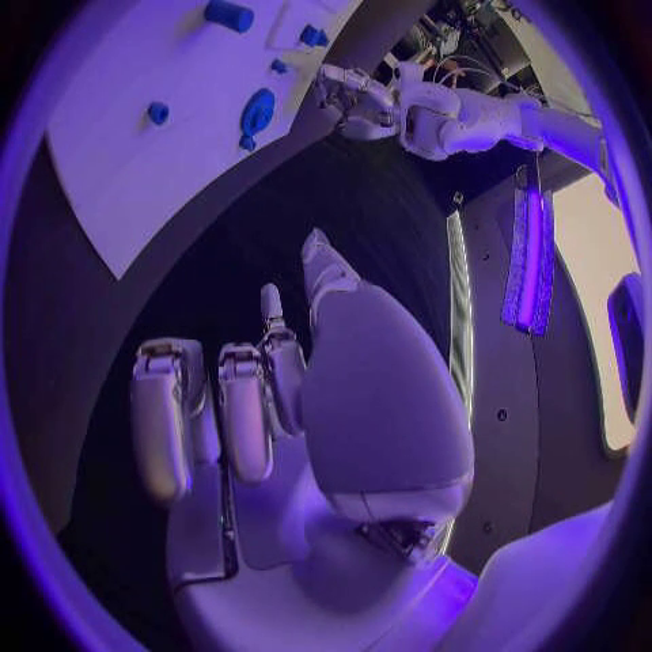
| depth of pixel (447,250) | 2.17 meters. |
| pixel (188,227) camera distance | 0.24 meters. |
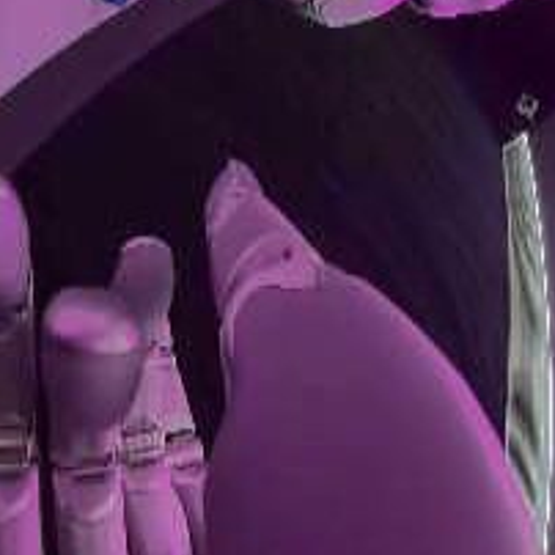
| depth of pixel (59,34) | 0.23 meters. |
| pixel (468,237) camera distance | 1.81 meters. |
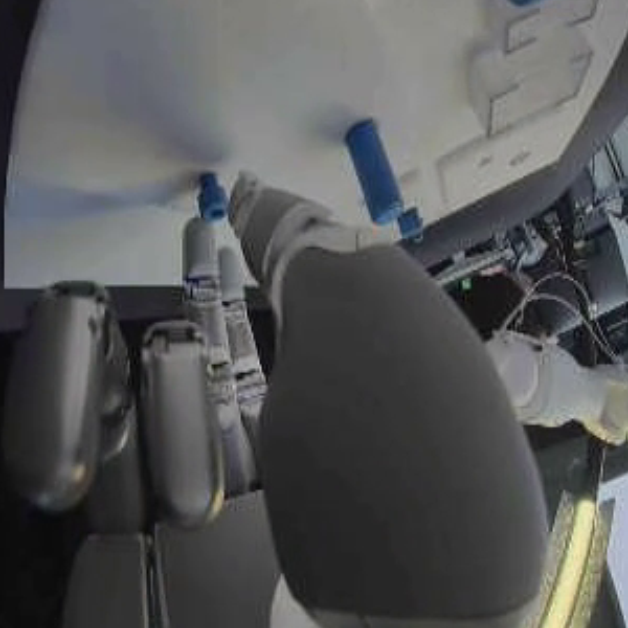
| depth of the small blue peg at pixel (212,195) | 0.11 meters. |
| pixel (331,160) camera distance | 0.15 meters. |
